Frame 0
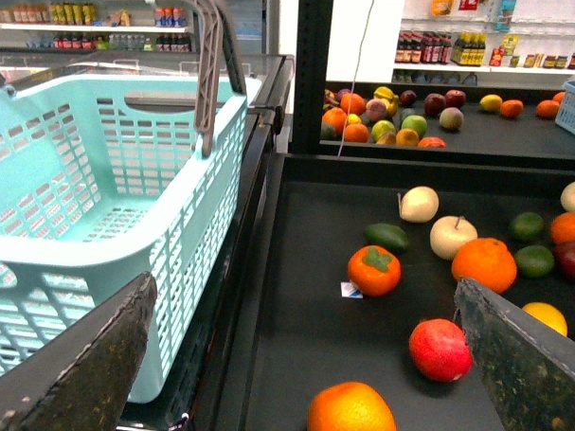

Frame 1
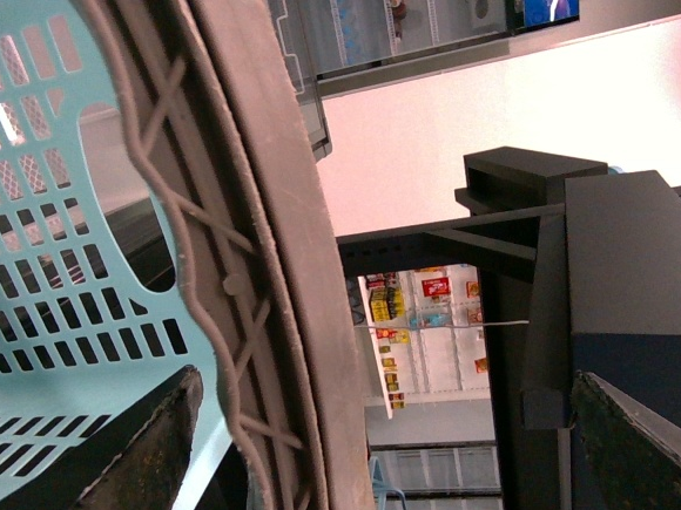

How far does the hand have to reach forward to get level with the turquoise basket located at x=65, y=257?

17.0 centimetres

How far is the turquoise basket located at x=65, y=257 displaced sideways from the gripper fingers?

Left: 17.4 centimetres

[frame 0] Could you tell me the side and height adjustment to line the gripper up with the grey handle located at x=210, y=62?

Left: 4.9 centimetres, up: 2.7 centimetres

